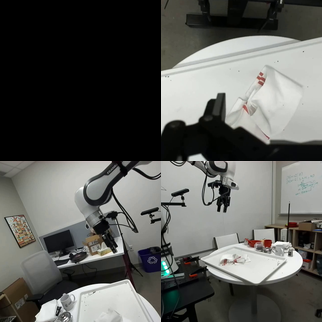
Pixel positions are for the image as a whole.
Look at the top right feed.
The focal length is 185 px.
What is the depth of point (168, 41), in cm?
137.4
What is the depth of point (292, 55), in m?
0.594
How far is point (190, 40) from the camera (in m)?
1.378
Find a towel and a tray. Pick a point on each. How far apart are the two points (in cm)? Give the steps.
Towel: pixel (275, 114), depth ≈ 58.4 cm
Tray: pixel (185, 94), depth ≈ 59.4 cm
Gap across the image ≈ 29.6 cm
Depth gap = 59.4 − 58.4 = 1.0 cm
Distance = √(gap across the image² + depth gap²) = √(29.6² + 1.0²) = 29.6 cm
